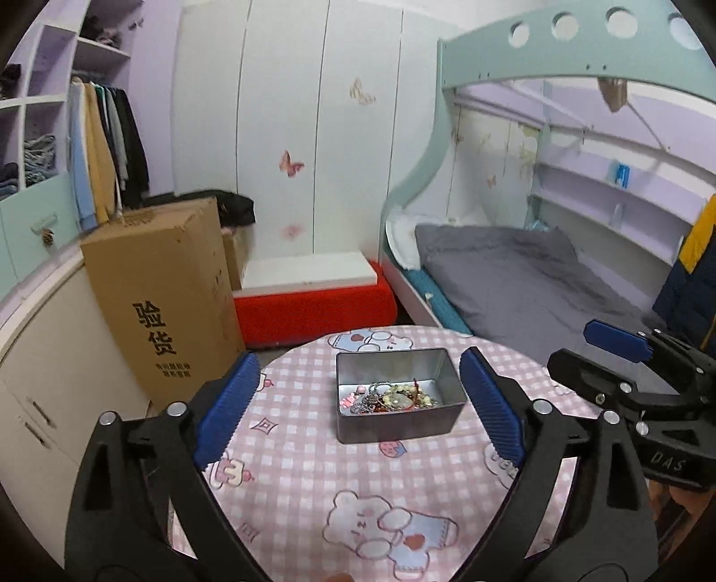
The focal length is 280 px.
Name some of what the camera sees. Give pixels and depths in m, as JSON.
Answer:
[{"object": "tin", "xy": [394, 423], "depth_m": 0.265}]

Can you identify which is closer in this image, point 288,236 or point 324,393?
point 324,393

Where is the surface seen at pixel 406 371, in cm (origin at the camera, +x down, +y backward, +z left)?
(12.9, -35.7, -6.2)

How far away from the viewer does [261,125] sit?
112.7cm

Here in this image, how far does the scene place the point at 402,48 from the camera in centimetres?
107.2

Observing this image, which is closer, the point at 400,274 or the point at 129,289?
the point at 129,289

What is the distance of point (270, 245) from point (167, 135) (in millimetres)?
816

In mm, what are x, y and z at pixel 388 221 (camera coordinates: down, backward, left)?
(-295, -1479, -150)

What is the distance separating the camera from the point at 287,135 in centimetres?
118.8

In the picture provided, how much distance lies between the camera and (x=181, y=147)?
3.423 ft

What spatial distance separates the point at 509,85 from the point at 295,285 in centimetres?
136.5

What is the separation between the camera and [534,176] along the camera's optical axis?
5.278 feet

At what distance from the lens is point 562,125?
1281 millimetres

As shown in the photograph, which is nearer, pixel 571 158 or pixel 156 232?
pixel 156 232

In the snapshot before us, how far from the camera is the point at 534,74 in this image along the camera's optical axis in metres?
0.611

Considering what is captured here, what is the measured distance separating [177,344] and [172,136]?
0.996m

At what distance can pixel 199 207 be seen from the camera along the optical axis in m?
0.744

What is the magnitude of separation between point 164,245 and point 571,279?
5.369ft
